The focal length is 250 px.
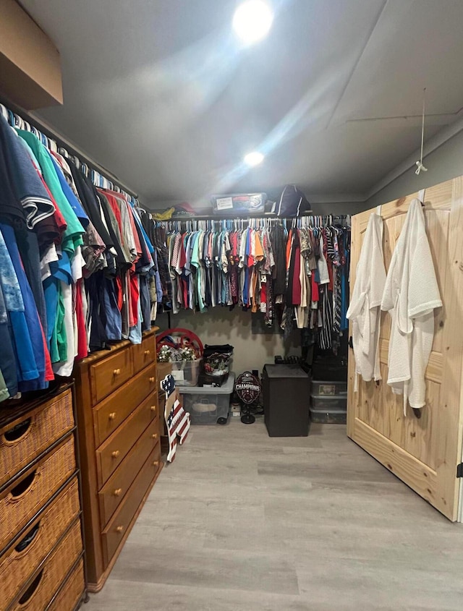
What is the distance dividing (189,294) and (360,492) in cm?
202

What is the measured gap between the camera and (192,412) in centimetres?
252

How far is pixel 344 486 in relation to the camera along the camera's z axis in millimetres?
1695

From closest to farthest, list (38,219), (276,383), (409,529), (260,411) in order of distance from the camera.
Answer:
1. (38,219)
2. (409,529)
3. (276,383)
4. (260,411)

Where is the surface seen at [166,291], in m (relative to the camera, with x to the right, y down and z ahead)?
(-0.52, -0.12, 2.02)

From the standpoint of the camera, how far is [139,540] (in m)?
1.35

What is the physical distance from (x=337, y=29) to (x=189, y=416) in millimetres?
2803

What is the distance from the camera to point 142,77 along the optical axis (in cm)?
126

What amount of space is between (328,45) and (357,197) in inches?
81.8

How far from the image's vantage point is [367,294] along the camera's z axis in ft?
6.14

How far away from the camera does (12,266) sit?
0.67 metres

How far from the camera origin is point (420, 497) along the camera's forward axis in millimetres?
1616

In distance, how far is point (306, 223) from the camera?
2.54 metres

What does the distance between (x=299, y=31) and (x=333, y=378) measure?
2482 millimetres

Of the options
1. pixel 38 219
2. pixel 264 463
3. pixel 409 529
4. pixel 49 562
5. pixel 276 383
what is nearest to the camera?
pixel 38 219

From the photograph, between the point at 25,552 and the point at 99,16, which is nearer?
the point at 25,552

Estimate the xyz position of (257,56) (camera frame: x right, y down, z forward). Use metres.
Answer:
(0.12, -1.14, 1.15)

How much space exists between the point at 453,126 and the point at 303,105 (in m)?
1.07

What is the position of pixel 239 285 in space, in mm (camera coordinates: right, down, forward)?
(81, -198, 2475)

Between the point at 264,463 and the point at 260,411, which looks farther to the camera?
the point at 260,411

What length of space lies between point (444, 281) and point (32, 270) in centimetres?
195

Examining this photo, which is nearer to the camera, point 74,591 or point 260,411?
point 74,591

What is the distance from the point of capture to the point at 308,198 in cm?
299
